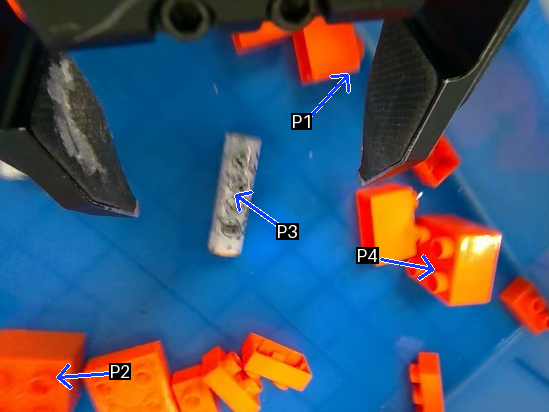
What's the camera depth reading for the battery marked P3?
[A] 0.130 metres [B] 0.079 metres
A
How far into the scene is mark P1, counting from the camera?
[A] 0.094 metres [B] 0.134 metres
B
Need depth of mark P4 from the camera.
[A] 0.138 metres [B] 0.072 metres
A
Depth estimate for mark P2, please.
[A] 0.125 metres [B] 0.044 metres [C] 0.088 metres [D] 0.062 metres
A
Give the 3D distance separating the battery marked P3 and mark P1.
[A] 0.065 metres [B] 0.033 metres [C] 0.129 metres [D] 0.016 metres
A
